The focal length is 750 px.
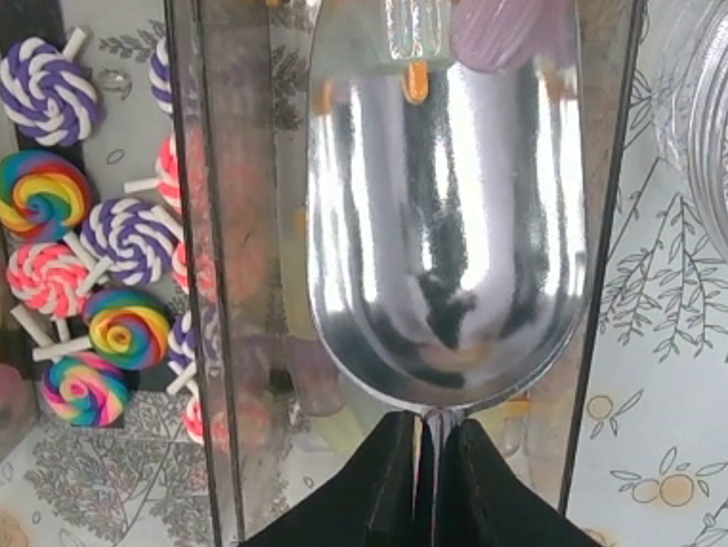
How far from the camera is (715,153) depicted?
0.193 m

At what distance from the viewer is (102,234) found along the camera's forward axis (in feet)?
0.726

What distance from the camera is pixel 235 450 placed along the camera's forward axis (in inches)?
6.86

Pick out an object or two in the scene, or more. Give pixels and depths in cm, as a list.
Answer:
- metal scoop [448,199]: 15.2 cm

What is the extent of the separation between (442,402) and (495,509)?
55 millimetres

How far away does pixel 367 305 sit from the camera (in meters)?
0.150

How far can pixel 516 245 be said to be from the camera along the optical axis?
0.150 m

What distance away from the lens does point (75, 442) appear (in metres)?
0.254

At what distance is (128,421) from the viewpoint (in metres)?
0.248

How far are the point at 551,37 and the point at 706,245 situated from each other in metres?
0.082

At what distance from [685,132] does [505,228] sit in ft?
0.245

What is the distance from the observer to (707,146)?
0.632ft

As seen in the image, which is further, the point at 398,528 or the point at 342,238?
the point at 342,238

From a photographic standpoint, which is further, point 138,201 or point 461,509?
point 138,201

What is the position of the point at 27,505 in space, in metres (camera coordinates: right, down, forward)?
(-0.118, 0.082, 0.267)

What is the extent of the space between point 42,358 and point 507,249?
15.6 cm

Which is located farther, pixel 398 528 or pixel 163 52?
pixel 163 52

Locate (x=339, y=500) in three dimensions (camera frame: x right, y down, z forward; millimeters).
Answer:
(-3, 29, 96)
